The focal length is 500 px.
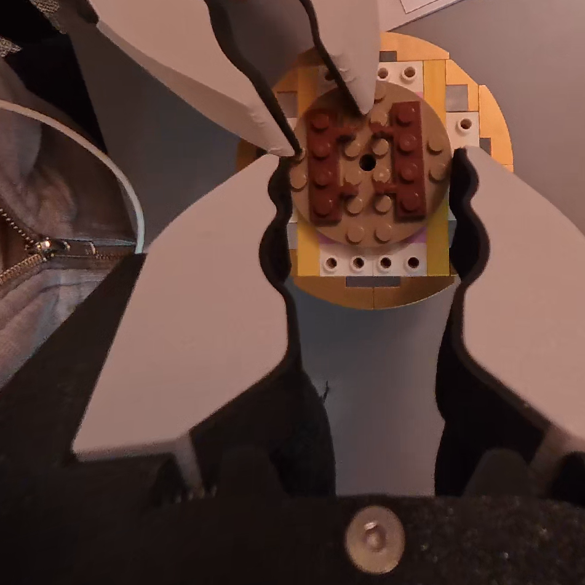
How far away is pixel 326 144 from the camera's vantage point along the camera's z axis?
5.27 inches

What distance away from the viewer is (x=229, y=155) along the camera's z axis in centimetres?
21.8

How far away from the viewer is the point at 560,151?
0.181 m

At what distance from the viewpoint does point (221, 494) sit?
6.4cm

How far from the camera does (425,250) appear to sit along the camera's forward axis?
13.9 centimetres

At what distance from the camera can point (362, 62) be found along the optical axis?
4.67 inches

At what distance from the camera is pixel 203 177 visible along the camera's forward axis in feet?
0.732

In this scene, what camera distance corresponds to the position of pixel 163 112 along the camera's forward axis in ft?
0.734
